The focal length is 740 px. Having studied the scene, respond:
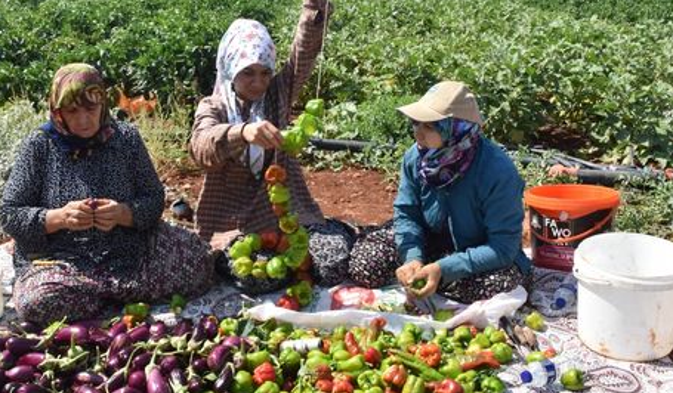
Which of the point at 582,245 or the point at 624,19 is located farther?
the point at 624,19

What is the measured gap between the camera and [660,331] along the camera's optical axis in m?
3.49

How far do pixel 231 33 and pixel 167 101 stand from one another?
450cm

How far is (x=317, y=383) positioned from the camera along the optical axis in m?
3.06

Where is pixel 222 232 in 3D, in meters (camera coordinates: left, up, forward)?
(0.70, -0.22, 4.47)

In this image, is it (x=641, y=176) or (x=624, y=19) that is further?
(x=624, y=19)

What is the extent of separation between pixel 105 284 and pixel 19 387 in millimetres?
919

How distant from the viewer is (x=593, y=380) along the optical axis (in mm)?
3399

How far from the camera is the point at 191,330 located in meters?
3.42

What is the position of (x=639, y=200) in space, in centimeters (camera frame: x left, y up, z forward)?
(-231, -3, 573)

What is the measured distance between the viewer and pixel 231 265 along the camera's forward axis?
13.8 feet

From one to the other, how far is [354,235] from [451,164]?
1.02 metres

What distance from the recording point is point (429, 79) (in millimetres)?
8600

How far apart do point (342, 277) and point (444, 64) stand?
15.1ft

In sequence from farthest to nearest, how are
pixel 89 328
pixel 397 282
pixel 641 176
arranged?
1. pixel 641 176
2. pixel 397 282
3. pixel 89 328

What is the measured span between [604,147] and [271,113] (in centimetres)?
403

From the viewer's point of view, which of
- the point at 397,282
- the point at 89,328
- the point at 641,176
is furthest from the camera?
the point at 641,176

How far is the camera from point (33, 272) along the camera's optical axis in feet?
12.4

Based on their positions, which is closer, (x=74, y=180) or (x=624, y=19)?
(x=74, y=180)

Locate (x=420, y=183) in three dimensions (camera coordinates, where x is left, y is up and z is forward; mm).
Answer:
(-449, 68, 3960)

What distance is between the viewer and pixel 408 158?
3.94m

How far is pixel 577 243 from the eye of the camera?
4311mm

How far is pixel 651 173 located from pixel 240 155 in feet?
11.1
